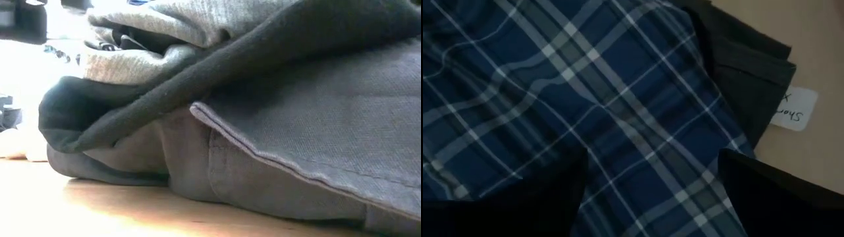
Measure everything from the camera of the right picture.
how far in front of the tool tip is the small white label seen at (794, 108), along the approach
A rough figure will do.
9 cm
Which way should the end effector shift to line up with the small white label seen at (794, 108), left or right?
Right
